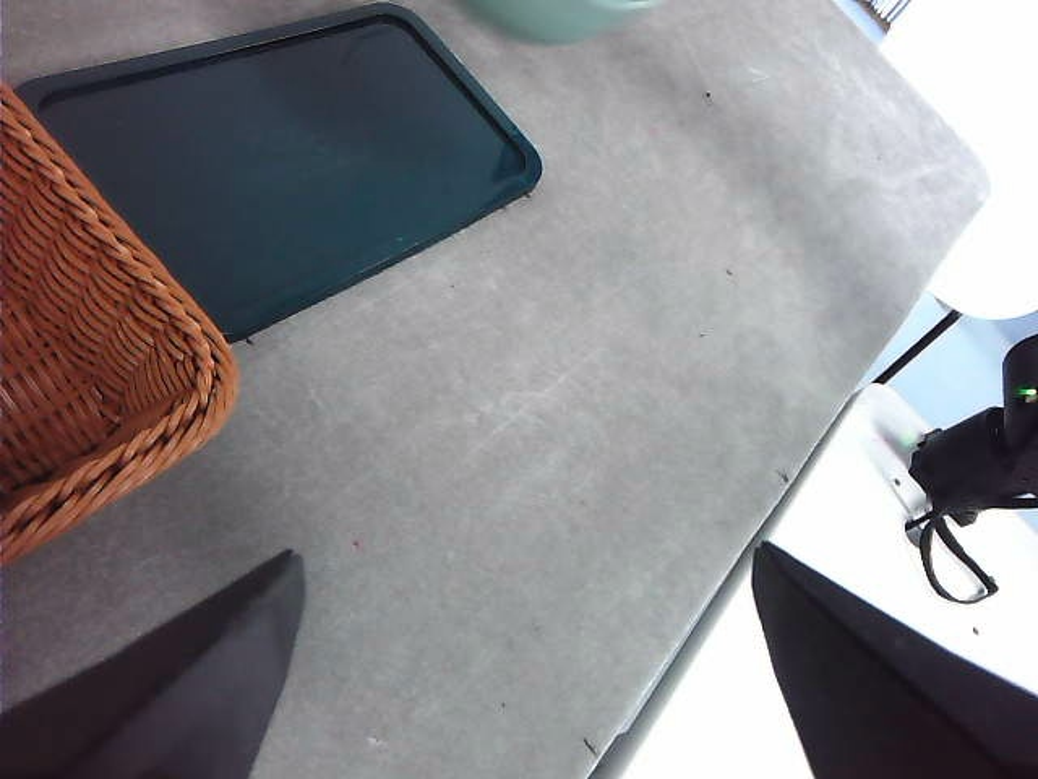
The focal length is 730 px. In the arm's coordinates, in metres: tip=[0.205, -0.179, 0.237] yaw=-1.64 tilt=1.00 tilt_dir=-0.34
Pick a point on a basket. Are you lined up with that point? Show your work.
Basket: pixel (117, 372)
Going straight down, the gripper lands at: (325, 752)
Offset right in the image: about -0.107 m
Offset up in the image: about 0.129 m
Image right, in the arm's axes = (cos(yaw), sin(yaw)) = (cos(-1.64), sin(-1.64)) = (-0.069, -0.998)
Image up, in the arm's axes = (-sin(yaw), cos(yaw)) = (0.998, -0.069)
Move = offset right * image right + offset up * image up = -0.107 * (-0.069, -0.998) + 0.129 * (0.998, -0.069) = (0.136, 0.098) m
New position = tip + move = (0.205, -0.179) + (0.136, 0.098) = (0.341, -0.081) m
Distance to move = sqrt(0.136^2 + 0.098^2) = 0.168 m
Lined up (within 0.02 m)? 0.168 >= 0.02, so no
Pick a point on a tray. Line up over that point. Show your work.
Tray: pixel (286, 161)
Going straight down, the gripper lands at: (325, 752)
Offset right in the image: about -0.068 m
Offset up in the image: about 0.290 m
Image right, in the arm's axes = (cos(yaw), sin(yaw)) = (cos(-1.64), sin(-1.64)) = (-0.069, -0.998)
Image up, in the arm's axes = (-sin(yaw), cos(yaw)) = (0.998, -0.069)
Move = offset right * image right + offset up * image up = -0.068 * (-0.069, -0.998) + 0.290 * (0.998, -0.069) = (0.294, 0.048) m
New position = tip + move = (0.205, -0.179) + (0.294, 0.048) = (0.499, -0.131) m
Distance to move = sqrt(0.294^2 + 0.048^2) = 0.298 m
Lined up already (within 0.02 m)? 0.298 >= 0.02, so no
